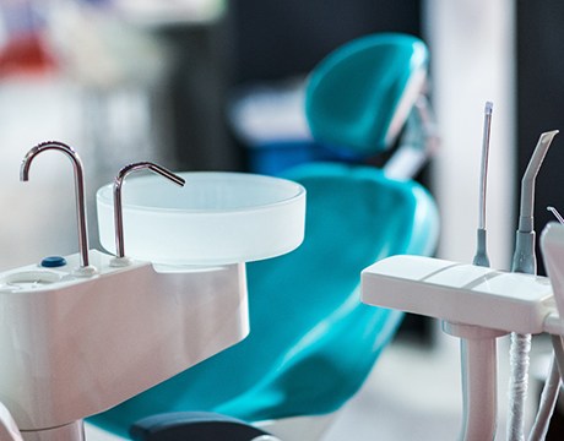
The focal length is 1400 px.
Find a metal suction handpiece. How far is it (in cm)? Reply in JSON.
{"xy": [482, 190], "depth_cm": 175.4}
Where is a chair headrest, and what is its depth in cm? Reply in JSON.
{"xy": [365, 92], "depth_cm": 247.5}
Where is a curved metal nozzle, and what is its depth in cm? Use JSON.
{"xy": [77, 188], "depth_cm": 176.0}
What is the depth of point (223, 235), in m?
1.828
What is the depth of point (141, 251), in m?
1.837
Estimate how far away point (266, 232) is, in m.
1.862
